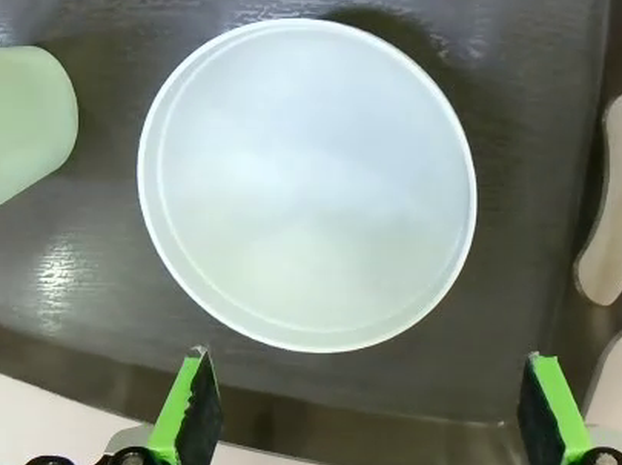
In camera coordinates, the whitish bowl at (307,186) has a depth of 23 centimeters.
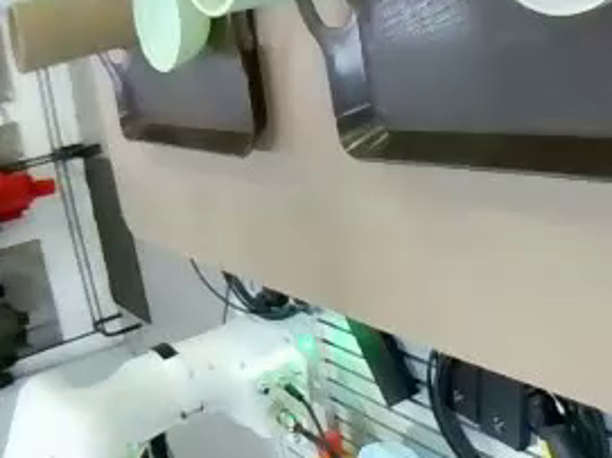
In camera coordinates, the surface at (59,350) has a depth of 456 centimeters.
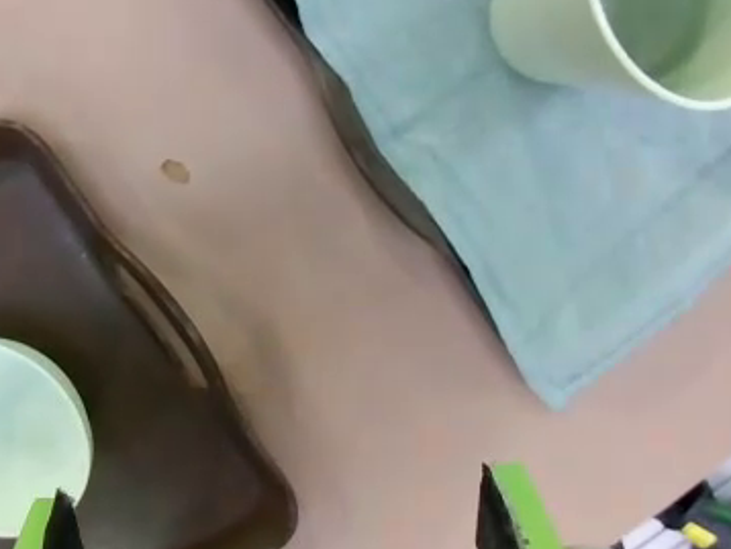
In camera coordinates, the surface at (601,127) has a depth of 39 centimeters.
